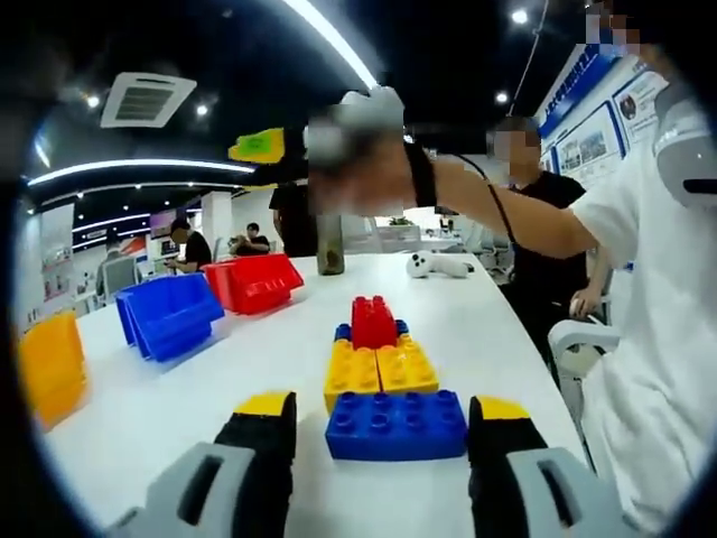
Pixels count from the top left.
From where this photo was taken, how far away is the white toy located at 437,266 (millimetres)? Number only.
489
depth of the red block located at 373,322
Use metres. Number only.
0.166
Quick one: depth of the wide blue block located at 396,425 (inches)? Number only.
3.8
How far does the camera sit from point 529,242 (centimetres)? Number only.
26.5
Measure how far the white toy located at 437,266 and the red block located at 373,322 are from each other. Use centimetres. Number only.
35.8
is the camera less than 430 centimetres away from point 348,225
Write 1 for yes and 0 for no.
1
